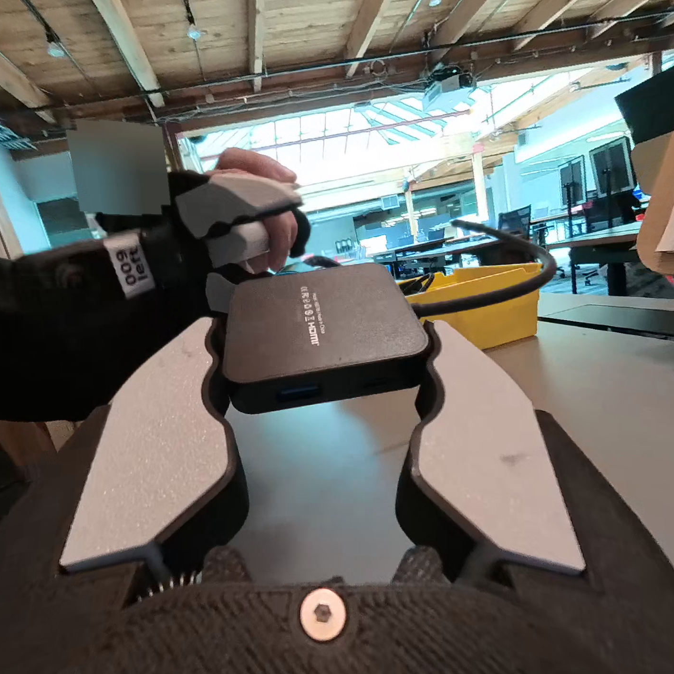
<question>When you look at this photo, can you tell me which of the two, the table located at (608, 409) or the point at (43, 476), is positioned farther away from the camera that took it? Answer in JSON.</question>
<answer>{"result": "table located at (608, 409)"}</answer>
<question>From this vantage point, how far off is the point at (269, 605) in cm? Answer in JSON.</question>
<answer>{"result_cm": 5.0}</answer>
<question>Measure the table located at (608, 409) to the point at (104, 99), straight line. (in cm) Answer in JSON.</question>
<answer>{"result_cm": 551.5}</answer>
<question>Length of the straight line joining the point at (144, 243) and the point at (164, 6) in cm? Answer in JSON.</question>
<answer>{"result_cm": 458.0}</answer>
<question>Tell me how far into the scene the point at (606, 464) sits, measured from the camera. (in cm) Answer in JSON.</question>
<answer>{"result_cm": 25.9}</answer>
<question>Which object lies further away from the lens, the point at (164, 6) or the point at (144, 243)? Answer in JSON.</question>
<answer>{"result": "point at (164, 6)"}</answer>
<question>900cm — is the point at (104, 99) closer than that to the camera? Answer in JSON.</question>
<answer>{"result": true}</answer>
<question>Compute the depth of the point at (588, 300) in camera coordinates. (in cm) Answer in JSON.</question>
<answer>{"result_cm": 72.4}</answer>
